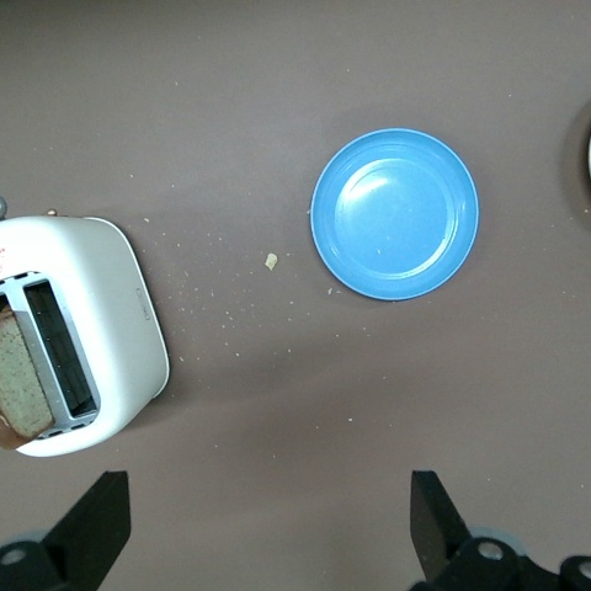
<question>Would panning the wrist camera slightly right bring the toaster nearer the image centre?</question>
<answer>no</answer>
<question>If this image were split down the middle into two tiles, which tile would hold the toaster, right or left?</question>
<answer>left</answer>
